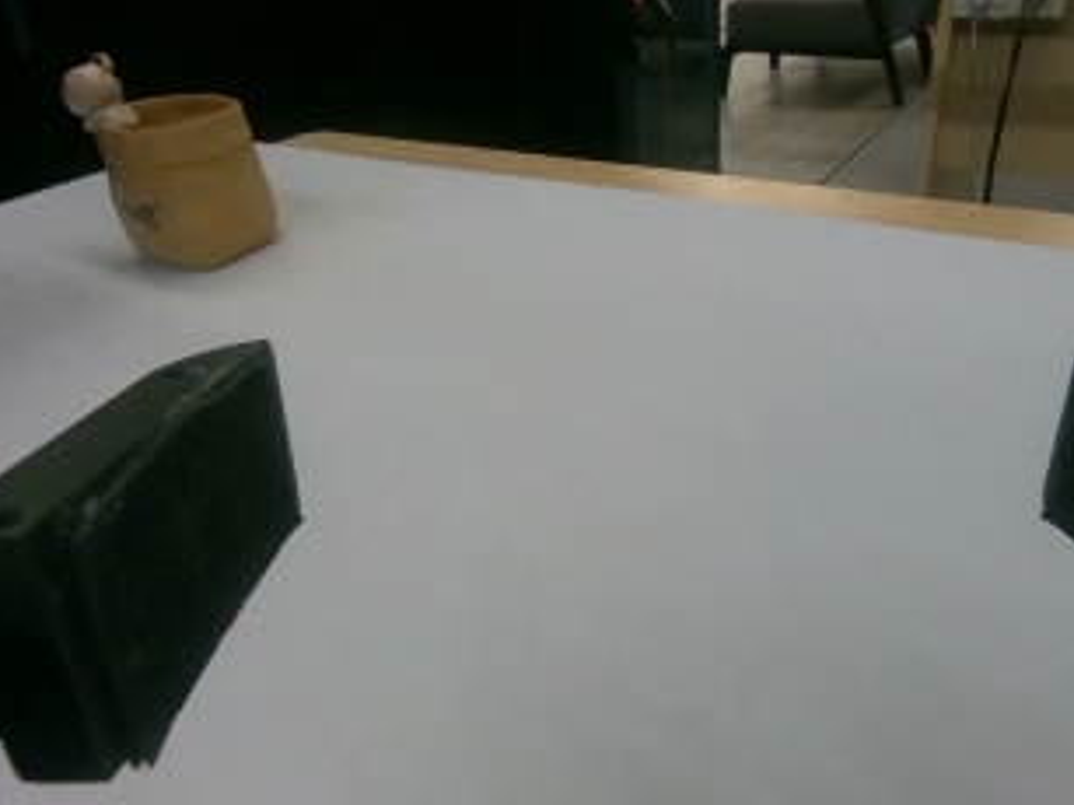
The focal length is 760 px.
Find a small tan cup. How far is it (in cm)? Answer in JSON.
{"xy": [190, 190], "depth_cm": 39.1}
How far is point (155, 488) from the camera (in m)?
0.060
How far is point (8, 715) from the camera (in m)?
0.057
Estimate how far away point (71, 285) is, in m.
0.411
